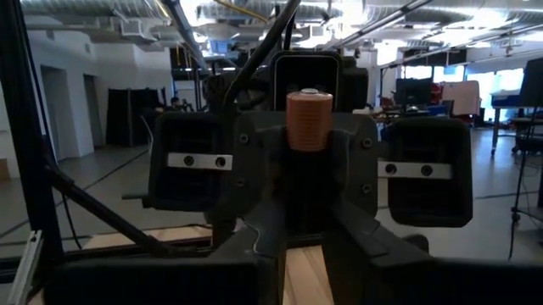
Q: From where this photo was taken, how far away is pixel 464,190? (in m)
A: about 0.15 metres
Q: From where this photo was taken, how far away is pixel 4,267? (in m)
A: about 0.60 metres
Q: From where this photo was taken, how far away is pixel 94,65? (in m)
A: about 5.64 metres
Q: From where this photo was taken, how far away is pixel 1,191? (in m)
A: about 4.01 metres
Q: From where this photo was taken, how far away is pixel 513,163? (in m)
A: about 4.53 metres
